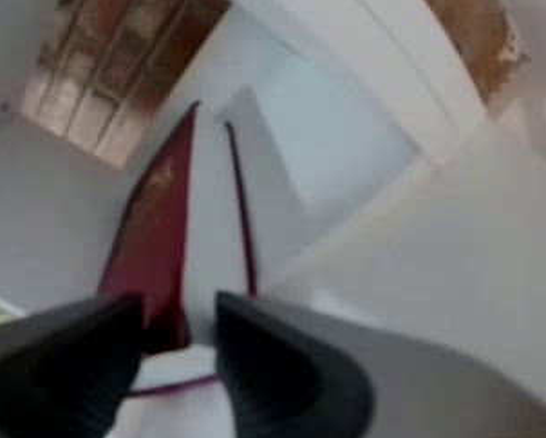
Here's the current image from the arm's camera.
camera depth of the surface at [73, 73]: 26 cm.
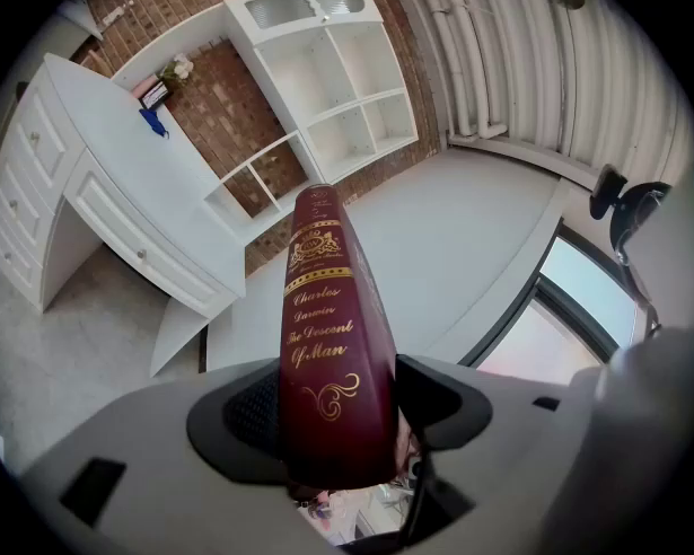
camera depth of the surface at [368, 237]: 86 cm.
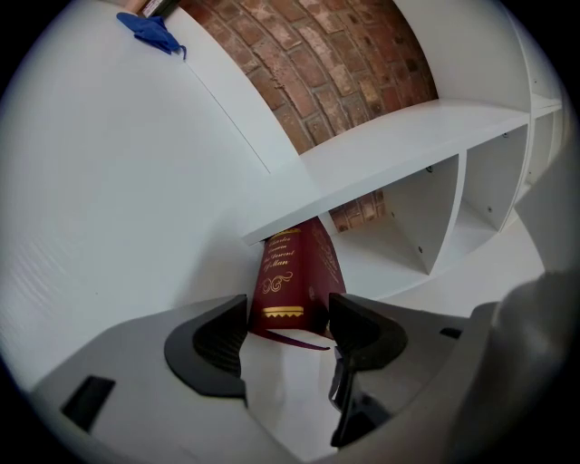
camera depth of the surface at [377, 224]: 34 cm.
